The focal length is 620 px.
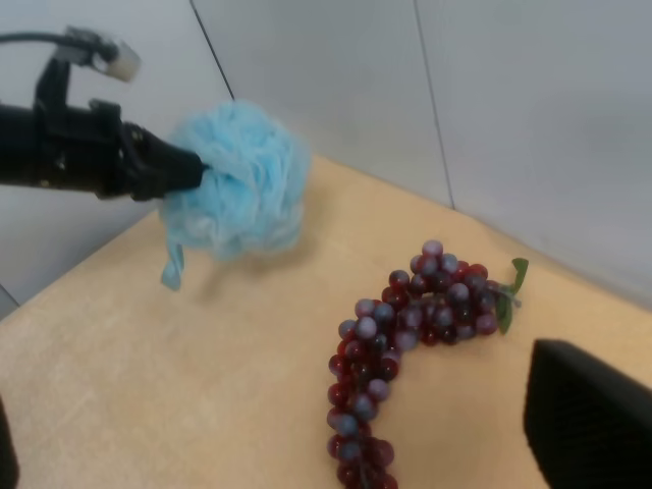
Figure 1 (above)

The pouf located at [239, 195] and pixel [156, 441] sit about 23.4 centimeters from each other.
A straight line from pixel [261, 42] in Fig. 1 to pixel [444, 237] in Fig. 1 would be 28.6 centimeters long.
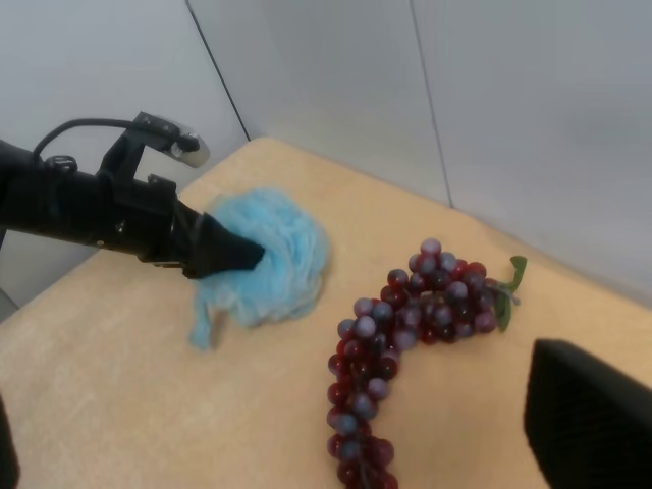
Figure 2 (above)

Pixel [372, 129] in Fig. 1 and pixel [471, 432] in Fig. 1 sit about 31.1 centimeters from each other.
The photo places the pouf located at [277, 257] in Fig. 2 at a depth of 63.0 centimeters.
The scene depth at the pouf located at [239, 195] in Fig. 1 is 57.2 centimeters.
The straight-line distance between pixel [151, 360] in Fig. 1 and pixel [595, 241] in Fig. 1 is 43.4 centimeters.
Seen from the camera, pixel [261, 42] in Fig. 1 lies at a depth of 67.2 centimeters.
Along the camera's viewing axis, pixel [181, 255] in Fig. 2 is 54.8 centimeters out.
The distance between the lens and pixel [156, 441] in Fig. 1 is 56.3 centimeters.
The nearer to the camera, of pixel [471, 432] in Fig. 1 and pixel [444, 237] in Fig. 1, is pixel [471, 432] in Fig. 1.
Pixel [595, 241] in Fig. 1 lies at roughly 51.3 centimeters from the camera.
